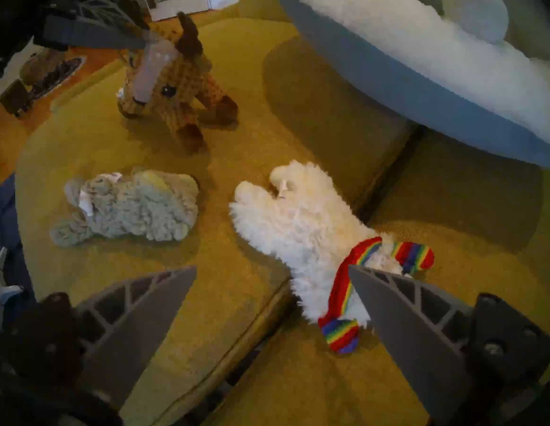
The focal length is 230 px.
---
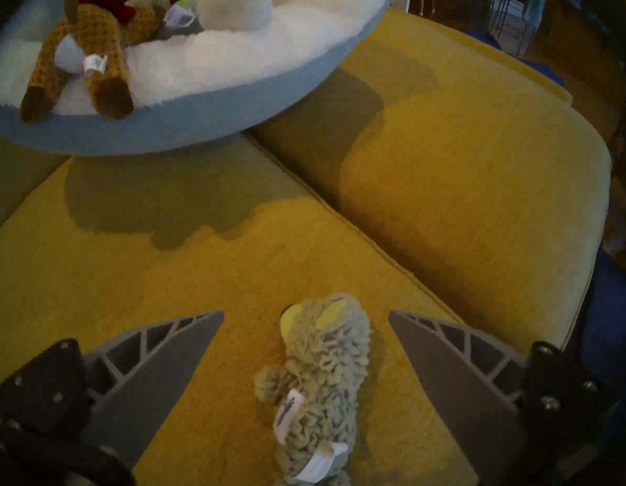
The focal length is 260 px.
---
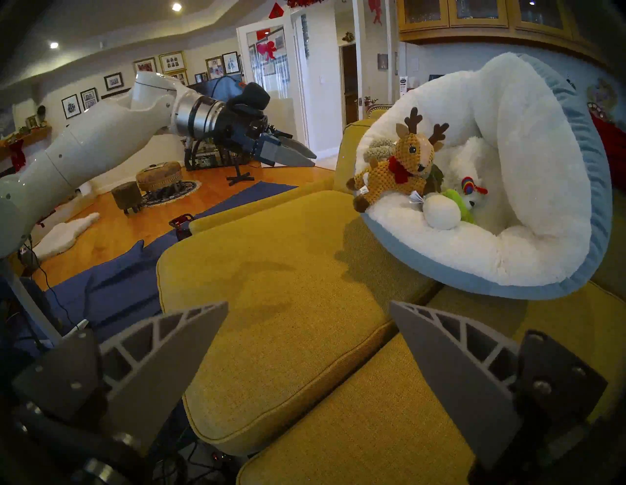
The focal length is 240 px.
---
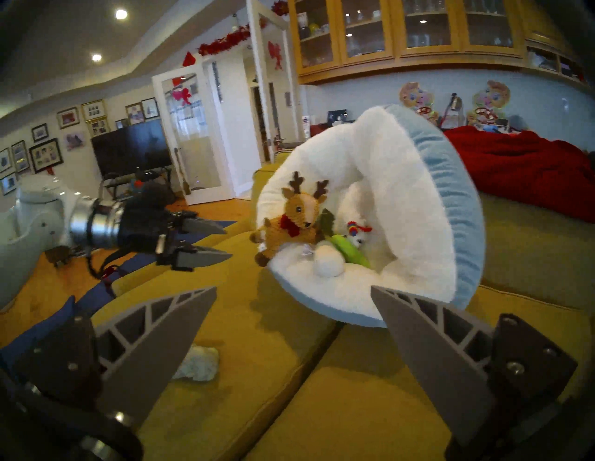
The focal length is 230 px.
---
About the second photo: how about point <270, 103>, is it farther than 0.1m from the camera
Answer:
Yes.
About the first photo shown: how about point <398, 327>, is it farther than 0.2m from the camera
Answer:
No.
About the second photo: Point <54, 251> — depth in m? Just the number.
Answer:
0.227
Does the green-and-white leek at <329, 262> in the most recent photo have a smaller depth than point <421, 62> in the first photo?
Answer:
No.
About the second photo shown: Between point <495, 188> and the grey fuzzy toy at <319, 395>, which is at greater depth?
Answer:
point <495, 188>
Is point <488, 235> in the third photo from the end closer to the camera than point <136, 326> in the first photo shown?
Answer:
No.
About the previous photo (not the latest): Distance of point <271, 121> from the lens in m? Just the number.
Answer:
3.587
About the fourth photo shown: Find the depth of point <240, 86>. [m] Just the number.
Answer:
3.131
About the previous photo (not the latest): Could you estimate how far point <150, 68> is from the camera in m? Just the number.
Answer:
3.615
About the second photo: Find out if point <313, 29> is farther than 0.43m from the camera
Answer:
No.
